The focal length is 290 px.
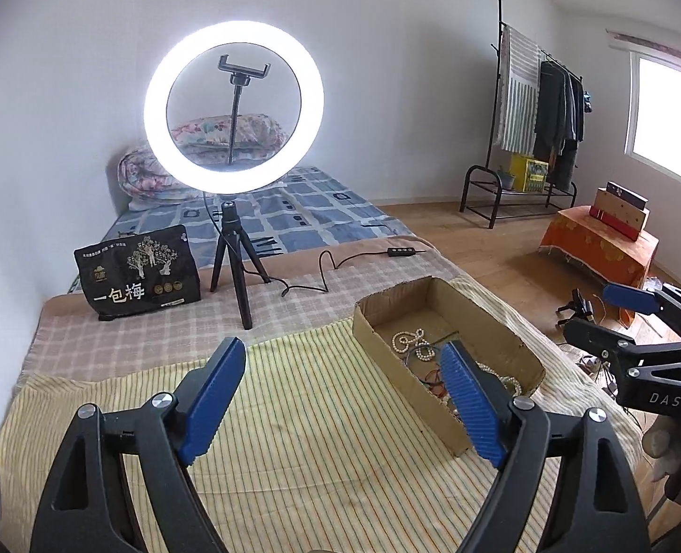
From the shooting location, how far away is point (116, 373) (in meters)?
0.32

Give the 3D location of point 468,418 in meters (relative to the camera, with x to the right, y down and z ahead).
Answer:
(0.044, 0.049, 0.084)

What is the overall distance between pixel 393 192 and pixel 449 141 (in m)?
0.61

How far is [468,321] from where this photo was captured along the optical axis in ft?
1.42

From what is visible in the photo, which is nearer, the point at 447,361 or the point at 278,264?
the point at 447,361

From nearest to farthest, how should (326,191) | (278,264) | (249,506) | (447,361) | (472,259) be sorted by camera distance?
(447,361)
(249,506)
(278,264)
(326,191)
(472,259)

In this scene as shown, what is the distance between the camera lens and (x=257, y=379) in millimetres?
362

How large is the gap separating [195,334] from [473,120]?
230.3 centimetres

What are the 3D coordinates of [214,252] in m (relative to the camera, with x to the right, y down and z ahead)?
(-0.317, -0.059, 0.680)

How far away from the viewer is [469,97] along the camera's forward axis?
1.73 metres

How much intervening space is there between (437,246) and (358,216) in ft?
2.32

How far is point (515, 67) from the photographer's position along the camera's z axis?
4.287 feet

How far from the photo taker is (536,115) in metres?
1.57

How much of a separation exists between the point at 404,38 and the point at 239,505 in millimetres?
2137

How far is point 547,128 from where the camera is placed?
156.6 cm

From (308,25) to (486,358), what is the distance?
5.692ft

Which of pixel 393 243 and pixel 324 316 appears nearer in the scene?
pixel 324 316

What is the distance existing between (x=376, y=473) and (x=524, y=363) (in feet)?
0.83

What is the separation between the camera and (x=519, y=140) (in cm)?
163.3

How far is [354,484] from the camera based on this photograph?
0.823 ft

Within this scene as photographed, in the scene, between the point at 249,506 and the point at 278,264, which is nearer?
the point at 249,506

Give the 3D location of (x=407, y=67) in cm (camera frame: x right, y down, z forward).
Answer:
(43.2, -133.0, 147.1)

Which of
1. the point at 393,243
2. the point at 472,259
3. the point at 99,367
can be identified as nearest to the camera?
the point at 99,367
